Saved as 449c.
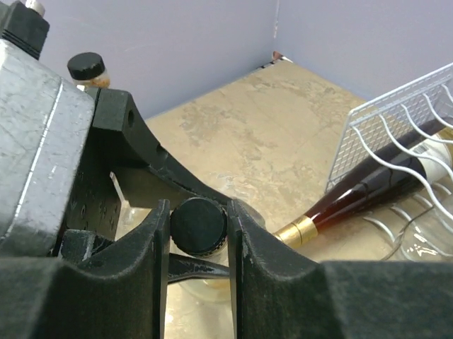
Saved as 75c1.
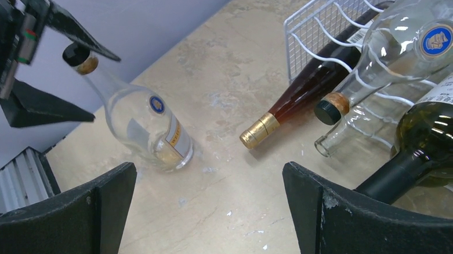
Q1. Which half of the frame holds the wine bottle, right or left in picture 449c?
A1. right

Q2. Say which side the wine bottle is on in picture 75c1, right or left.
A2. left

